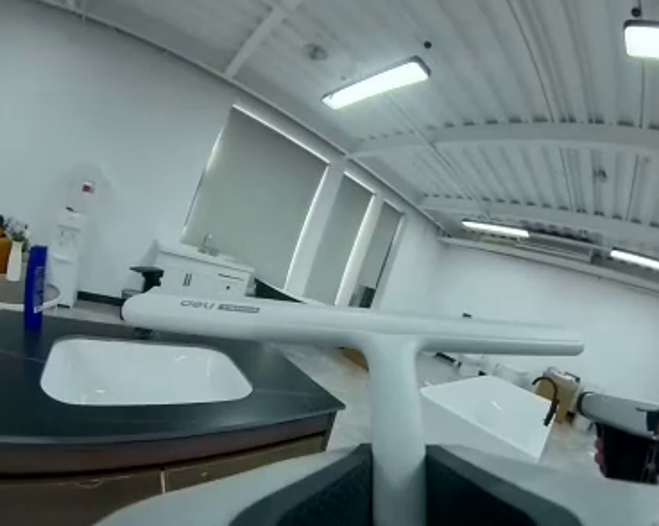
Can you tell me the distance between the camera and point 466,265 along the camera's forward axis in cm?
529.7

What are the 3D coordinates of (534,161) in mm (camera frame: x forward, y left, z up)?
(2445, -2184, 1246)

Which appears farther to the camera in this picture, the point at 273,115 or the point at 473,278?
the point at 473,278

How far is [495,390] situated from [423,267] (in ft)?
12.57

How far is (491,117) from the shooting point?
7.282 ft

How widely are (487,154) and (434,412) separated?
2924 mm

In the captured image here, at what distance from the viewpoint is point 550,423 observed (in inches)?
45.46

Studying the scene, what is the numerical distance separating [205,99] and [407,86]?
7.435ft

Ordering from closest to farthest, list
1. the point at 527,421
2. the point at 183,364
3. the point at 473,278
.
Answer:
the point at 183,364, the point at 527,421, the point at 473,278

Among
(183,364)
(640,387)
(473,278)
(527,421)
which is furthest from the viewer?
(473,278)

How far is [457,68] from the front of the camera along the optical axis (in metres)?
1.88

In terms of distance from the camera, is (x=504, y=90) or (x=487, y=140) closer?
(x=504, y=90)

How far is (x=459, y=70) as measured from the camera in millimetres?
1894

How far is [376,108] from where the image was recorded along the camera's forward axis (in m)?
2.95

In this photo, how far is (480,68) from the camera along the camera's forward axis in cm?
175.8

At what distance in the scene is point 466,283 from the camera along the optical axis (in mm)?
5211

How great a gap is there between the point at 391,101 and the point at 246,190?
2.05 m

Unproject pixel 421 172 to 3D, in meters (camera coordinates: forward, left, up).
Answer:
(4.032, -1.370, 1.449)

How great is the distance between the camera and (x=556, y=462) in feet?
5.36

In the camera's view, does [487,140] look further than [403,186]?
No

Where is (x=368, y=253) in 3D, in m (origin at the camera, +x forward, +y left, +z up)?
(5.010, -0.699, 0.192)

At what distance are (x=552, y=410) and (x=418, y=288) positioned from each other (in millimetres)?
4587

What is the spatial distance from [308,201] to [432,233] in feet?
9.64
